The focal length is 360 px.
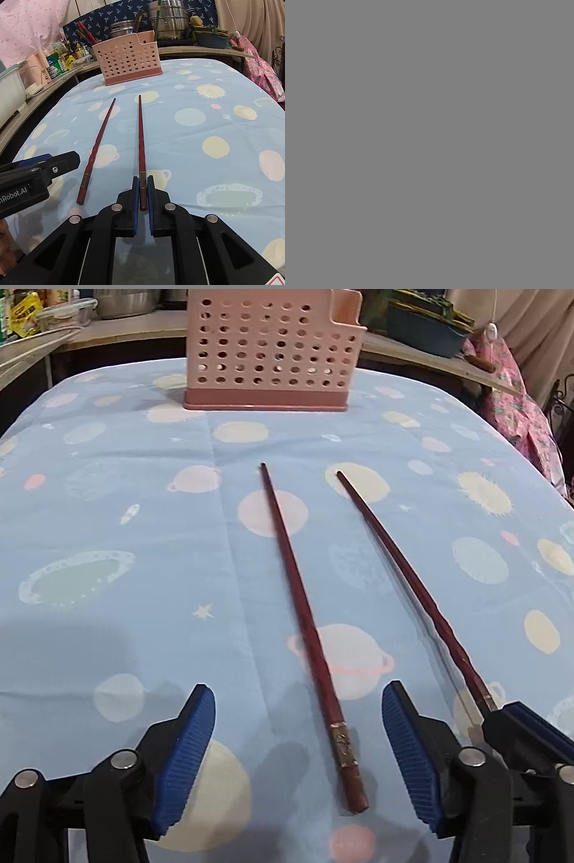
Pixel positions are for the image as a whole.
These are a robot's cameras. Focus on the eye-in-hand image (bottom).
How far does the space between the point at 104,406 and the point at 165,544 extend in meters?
0.255

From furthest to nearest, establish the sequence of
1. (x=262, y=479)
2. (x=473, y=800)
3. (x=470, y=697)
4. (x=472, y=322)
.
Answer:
(x=472, y=322) > (x=262, y=479) > (x=470, y=697) > (x=473, y=800)

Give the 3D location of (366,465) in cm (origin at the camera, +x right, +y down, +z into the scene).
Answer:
(6.8, -9.6, 29.4)

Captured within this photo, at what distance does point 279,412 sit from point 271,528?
0.190 metres

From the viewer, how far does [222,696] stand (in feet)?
0.491

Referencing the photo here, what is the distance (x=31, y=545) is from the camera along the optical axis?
0.191m

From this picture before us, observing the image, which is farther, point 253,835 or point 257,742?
point 257,742

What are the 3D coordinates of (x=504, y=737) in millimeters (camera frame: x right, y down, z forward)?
(97, 71, 126)

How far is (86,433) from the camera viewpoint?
0.948ft

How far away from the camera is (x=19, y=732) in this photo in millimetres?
119

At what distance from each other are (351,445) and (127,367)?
386 mm

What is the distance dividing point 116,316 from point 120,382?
49.4 cm

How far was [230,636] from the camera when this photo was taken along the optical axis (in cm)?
17.1

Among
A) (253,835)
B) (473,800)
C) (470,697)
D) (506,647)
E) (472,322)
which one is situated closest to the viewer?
(473,800)

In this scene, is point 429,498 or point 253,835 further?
point 429,498

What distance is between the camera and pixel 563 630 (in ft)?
0.656

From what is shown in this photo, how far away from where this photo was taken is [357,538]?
0.753ft

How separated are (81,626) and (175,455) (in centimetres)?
16.6

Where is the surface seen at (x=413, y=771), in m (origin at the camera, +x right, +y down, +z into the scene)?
(0.034, 0.053, 0.082)

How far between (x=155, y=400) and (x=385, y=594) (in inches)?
12.98

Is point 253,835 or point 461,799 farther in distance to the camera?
point 253,835

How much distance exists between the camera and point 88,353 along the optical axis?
520 millimetres

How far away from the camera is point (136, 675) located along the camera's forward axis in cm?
15.0
